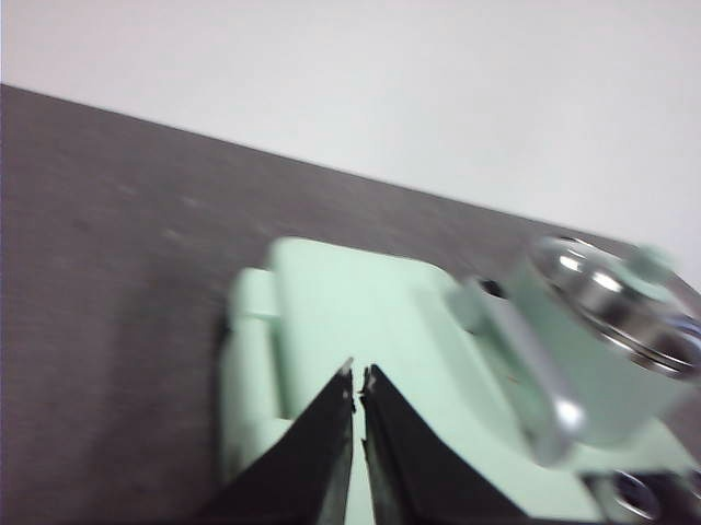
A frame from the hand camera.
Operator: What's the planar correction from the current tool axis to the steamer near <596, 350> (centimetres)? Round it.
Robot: 16 cm to the right; 10 cm down.
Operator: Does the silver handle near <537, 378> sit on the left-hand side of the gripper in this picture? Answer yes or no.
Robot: No.
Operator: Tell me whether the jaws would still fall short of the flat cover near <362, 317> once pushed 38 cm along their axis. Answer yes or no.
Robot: No.
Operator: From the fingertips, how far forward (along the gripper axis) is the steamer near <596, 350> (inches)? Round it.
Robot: 7 in.
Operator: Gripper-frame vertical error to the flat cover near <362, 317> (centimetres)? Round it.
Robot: 8 cm down.
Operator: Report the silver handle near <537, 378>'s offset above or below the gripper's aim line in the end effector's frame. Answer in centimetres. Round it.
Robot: 9 cm down.
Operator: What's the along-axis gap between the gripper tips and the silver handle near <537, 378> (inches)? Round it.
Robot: 6 in.
